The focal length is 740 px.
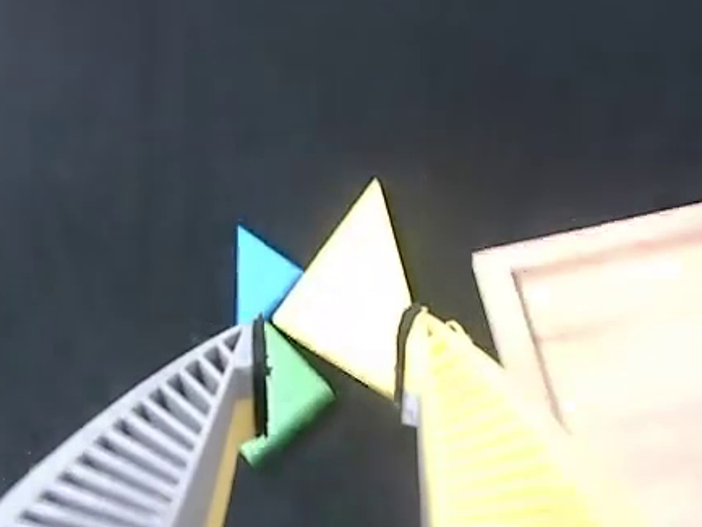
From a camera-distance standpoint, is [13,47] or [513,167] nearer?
[513,167]

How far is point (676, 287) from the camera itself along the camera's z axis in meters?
0.25

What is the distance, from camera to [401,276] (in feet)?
0.87

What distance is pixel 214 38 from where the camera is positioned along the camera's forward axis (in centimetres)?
33.3

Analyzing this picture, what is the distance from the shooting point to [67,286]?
0.924ft

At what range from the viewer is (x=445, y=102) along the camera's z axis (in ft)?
0.98

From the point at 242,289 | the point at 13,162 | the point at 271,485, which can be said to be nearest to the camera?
the point at 271,485

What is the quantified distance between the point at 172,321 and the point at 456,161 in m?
0.12

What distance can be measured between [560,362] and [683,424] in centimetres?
3.8

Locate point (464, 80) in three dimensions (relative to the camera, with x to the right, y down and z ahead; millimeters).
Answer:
(47, -76, 304)

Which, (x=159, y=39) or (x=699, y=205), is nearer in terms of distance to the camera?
(x=699, y=205)

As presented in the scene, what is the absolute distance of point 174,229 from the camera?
0.29m

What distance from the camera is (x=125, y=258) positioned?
0.28 meters

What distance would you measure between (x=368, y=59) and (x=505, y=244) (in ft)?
0.34

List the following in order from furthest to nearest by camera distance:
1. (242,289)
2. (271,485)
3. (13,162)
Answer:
(13,162) → (242,289) → (271,485)

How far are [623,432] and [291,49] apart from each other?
0.20 meters

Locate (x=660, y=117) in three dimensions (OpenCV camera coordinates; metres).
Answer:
(0.116, -0.055, 0.284)

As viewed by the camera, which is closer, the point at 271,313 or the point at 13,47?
the point at 271,313

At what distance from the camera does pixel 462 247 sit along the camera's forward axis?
271 mm

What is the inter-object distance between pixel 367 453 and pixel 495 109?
0.470 ft

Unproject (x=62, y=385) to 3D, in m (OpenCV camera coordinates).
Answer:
(-0.104, 0.044, 0.264)

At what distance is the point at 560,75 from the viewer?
0.981ft
